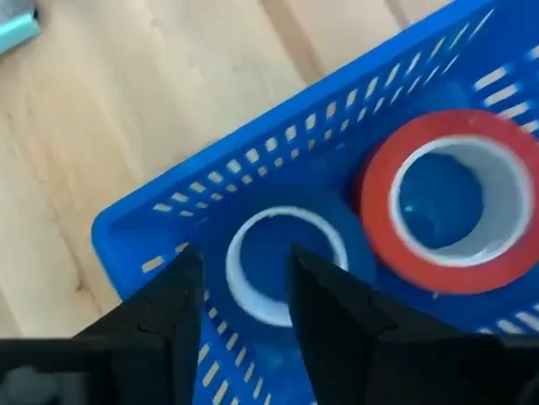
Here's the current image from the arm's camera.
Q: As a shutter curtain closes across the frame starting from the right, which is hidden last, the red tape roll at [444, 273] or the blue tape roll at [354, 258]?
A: the blue tape roll
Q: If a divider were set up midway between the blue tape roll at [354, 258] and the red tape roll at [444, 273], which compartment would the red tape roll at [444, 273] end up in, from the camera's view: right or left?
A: right
